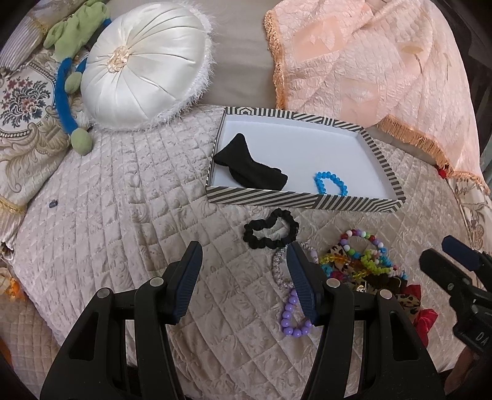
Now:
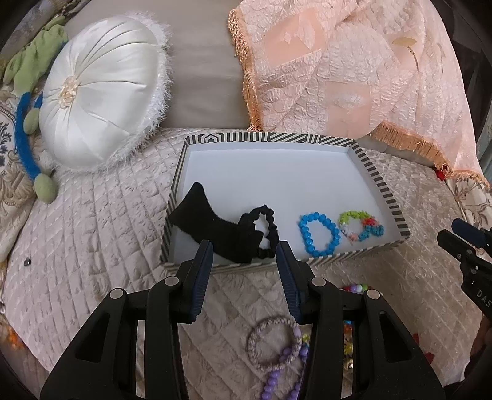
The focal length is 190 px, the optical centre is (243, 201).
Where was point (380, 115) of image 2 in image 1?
[385, 109]
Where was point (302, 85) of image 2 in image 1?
[322, 78]
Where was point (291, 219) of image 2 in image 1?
[308, 174]
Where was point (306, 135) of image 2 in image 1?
[323, 118]
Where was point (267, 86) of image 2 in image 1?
[293, 76]
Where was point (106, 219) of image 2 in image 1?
[148, 164]
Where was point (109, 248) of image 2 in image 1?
[150, 184]
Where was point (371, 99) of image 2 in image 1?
[378, 95]
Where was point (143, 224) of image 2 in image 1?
[185, 167]
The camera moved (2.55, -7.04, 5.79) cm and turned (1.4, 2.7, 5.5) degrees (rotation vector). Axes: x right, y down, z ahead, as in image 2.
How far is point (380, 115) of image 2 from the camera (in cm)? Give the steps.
Match in image 1: (385, 109)
Lens distortion: too large to triangulate
Depth ≈ 29.1 cm
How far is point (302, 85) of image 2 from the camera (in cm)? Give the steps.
Match in image 1: (322, 78)
Lens distortion: too large to triangulate
Depth ≈ 30.2 cm
